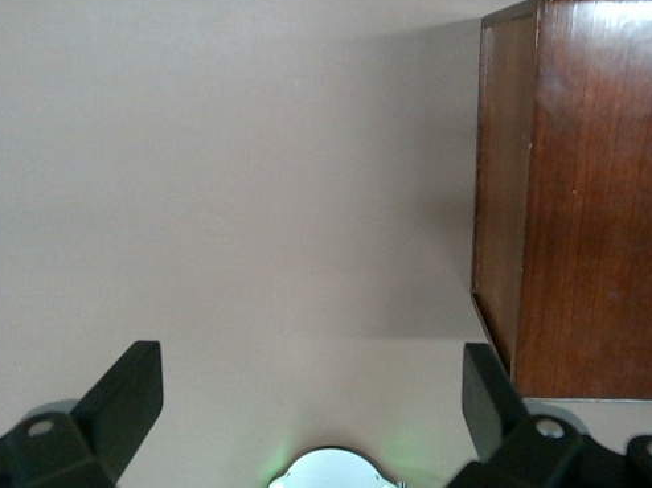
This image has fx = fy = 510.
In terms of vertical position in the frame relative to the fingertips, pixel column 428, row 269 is further up.
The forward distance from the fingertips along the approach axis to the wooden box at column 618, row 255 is 25.6 centimetres.
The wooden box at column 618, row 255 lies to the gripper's right.
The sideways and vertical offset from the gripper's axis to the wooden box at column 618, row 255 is 23.7 centimetres to the right and 2.6 centimetres down.
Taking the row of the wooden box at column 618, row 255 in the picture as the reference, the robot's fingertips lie below it.
